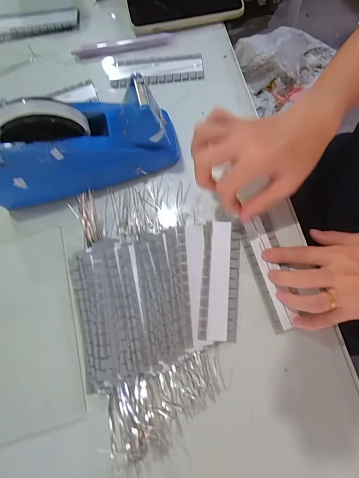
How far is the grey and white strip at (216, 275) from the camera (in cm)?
33.5
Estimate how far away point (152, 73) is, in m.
0.41
